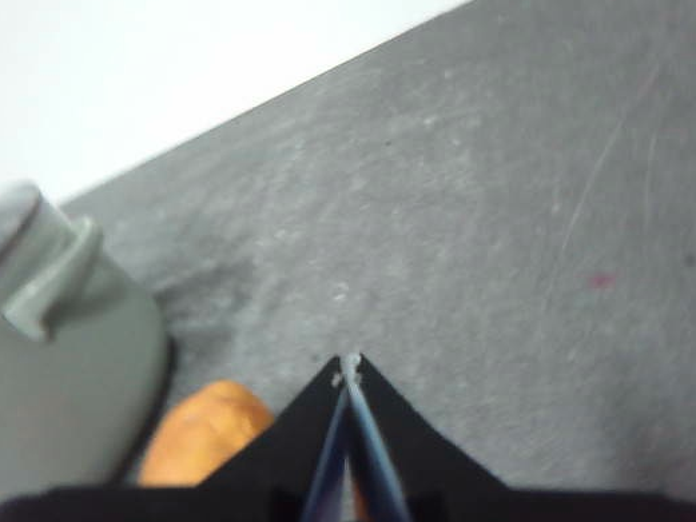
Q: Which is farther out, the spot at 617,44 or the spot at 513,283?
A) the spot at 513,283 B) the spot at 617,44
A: B) the spot at 617,44
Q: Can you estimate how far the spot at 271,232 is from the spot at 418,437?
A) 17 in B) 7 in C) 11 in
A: A) 17 in
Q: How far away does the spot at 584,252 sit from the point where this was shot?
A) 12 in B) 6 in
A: A) 12 in
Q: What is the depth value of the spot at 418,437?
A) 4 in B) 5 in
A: A) 4 in
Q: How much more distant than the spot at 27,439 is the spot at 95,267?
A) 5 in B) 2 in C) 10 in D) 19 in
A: B) 2 in
